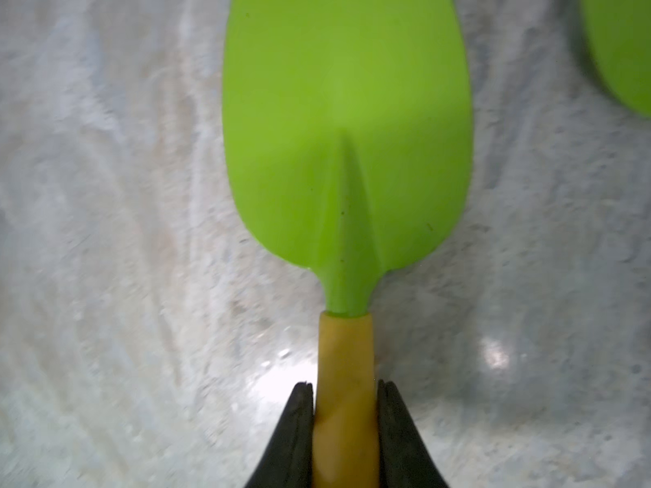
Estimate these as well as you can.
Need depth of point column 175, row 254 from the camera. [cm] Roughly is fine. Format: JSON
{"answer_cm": 12}
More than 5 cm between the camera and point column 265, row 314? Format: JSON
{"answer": true}
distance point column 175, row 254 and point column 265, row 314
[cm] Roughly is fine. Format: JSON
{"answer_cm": 4}
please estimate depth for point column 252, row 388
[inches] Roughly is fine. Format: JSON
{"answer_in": 5}
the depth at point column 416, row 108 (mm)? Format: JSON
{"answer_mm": 73}
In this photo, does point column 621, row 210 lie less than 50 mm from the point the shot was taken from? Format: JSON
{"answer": false}
